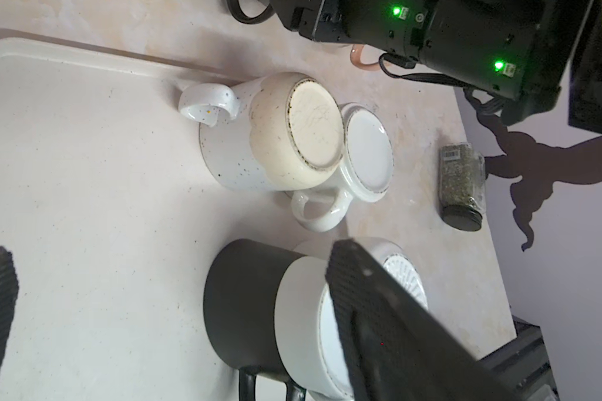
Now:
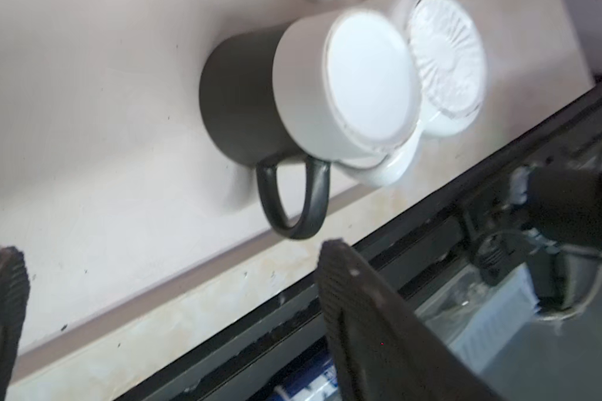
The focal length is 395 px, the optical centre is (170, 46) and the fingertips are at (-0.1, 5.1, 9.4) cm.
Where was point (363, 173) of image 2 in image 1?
out of view
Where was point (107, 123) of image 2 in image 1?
[130, 300]
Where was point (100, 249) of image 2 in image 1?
out of view
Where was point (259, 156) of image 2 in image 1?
[243, 362]
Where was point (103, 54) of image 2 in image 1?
[140, 239]
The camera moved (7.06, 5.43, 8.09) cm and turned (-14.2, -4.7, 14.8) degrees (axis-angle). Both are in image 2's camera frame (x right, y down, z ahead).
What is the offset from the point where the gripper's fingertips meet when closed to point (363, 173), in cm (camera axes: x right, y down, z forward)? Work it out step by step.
In image 1: out of view, so can't triangulate
Estimated depth ≈ 23.7 cm
Right of the camera ≈ 11.6 cm
Down from the camera ≈ 7.2 cm
Offset = (right, down, depth) - fingertips = (11.6, 7.2, 23.7) - (-0.1, 5.1, 9.4) = (11.7, 2.1, 14.3) cm
Would closing now pinch that exact spot? no
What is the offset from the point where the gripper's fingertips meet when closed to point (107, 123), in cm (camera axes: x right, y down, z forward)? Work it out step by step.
In image 1: (130, 300)
Lens distortion: small
With the camera's turn undone = (130, 300) rotated by (14.2, 4.7, -14.8) degrees = (212, 177)
Parallax in x = 212 - 107 = 105 px
Pixels from centre = 212 - 170 = 42 px
Depth = (focal length × move right - pixels from centre × move ahead) / parallax = (395 × 7.06 - 42 × 8.09) / 105 = (2788.7 - 339.78) / 105 = 2448.92 / 105 = 23.3 cm
Right of the camera ≈ -3.7 cm
Down from the camera ≈ 4.3 cm
Offset = (right, down, depth) - fingertips = (-3.7, 4.3, 23.3) - (-0.1, 5.1, 9.4) = (-3.6, -0.8, 13.9) cm
Would closing now pinch that exact spot? no
